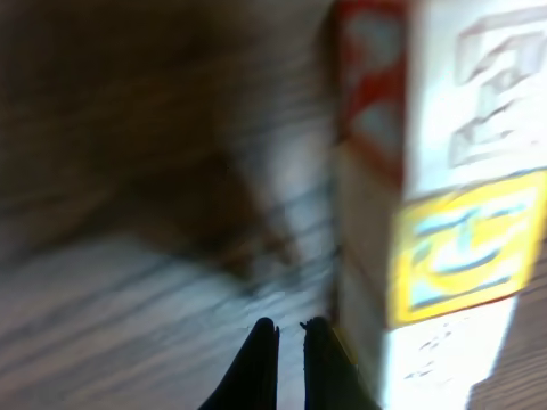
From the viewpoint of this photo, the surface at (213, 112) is 7.5 cm away.
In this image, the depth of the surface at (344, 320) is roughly 10.5 cm.
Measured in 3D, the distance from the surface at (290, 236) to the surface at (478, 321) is 4.6 cm.
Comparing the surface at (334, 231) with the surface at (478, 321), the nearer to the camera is the surface at (478, 321).
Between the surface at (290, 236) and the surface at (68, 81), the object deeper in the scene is the surface at (290, 236).
